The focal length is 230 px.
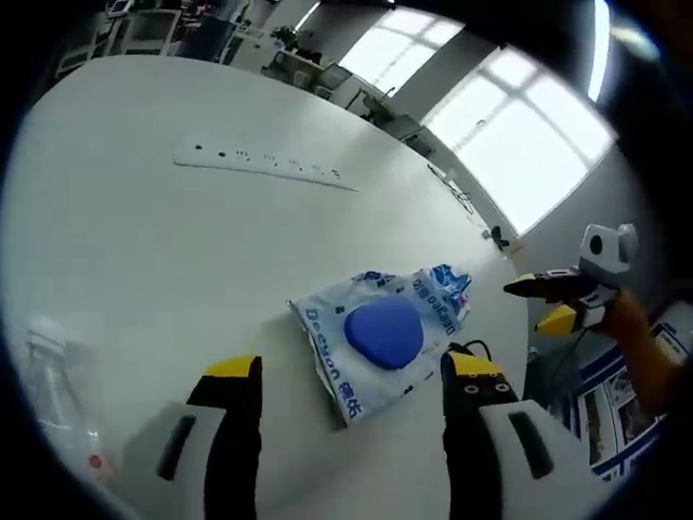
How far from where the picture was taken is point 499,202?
1.929 m

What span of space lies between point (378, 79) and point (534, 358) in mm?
3991

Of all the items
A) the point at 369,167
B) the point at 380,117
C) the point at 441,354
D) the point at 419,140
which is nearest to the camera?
the point at 441,354

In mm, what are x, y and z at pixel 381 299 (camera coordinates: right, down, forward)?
(31, 45, 242)

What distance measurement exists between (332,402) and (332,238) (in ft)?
0.583

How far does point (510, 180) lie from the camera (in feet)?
5.944

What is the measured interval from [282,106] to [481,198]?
7.106 feet

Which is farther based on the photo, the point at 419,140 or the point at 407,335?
the point at 419,140

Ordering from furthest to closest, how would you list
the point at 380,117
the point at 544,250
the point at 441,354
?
the point at 380,117, the point at 544,250, the point at 441,354

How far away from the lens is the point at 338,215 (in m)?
0.305

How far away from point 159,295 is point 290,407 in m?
0.120

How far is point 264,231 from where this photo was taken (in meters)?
0.208

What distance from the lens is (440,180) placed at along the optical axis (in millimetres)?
1186

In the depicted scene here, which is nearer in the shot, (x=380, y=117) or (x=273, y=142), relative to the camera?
(x=273, y=142)

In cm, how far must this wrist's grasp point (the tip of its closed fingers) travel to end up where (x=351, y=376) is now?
5.6

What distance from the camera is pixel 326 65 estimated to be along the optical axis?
229.1cm

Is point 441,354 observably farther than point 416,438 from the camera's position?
Yes

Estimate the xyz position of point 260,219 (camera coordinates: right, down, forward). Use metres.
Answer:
(-0.093, -0.038, 0.214)

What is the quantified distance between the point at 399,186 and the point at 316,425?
548 mm

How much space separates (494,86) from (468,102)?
431 millimetres

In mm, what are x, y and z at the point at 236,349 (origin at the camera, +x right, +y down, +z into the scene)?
(-79, 62, 131)

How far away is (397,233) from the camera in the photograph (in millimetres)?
386

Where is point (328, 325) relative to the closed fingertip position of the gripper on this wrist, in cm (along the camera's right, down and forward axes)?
(-1.7, 0.4, 5.2)

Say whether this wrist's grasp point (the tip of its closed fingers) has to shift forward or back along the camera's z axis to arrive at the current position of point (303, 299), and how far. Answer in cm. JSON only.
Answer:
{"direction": "forward", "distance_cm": 4.4}

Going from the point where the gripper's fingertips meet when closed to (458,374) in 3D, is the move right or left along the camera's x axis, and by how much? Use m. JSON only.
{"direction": "right", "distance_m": 0.049}

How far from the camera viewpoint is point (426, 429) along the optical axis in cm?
17.6

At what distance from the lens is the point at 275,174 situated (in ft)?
0.887
